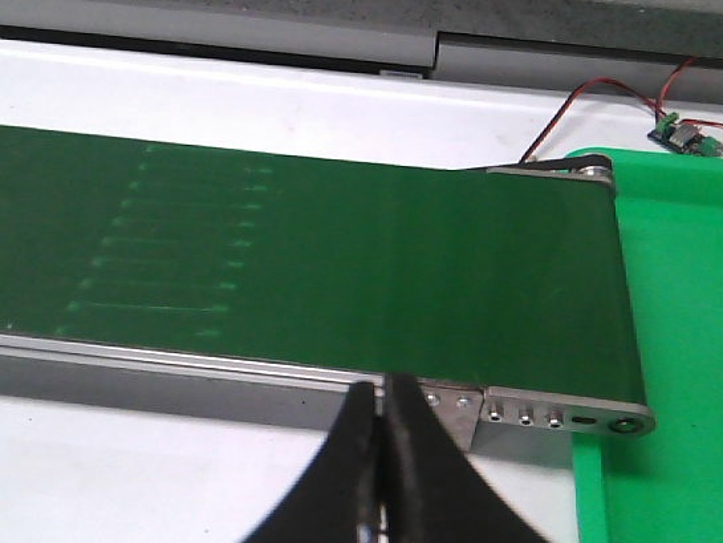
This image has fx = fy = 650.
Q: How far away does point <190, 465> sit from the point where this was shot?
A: 14.0 inches
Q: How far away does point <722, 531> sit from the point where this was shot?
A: 13.1 inches
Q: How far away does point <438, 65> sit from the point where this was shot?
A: 22.1 inches
